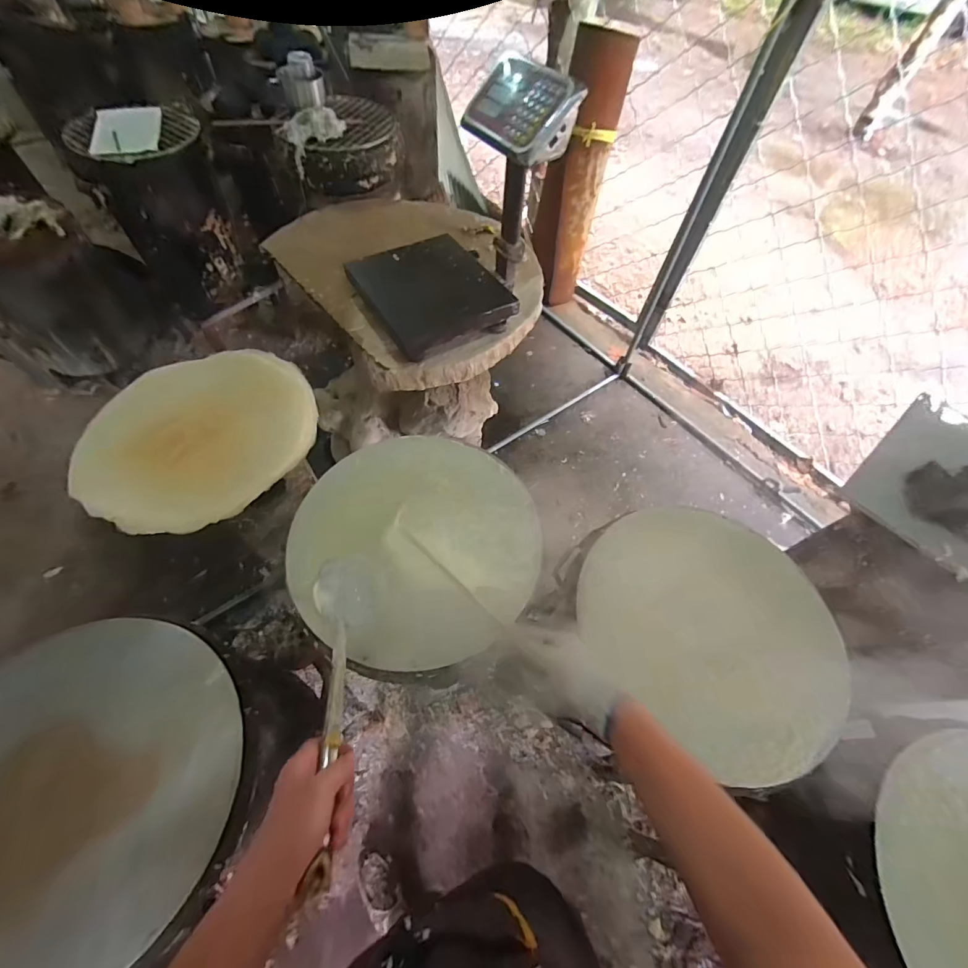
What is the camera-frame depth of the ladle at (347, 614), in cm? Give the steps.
Opposite edges: (347, 559), (327, 887)
True size across the line of sight ≈ 35.2 cm
Size in pixels = √((347 − 327)² + (887 − 559)²) = 329 px
Focal length ≈ 420 px
Depth = focal length × true size / size in pixels = 420 × 35.2 / 329 = 44.9 cm
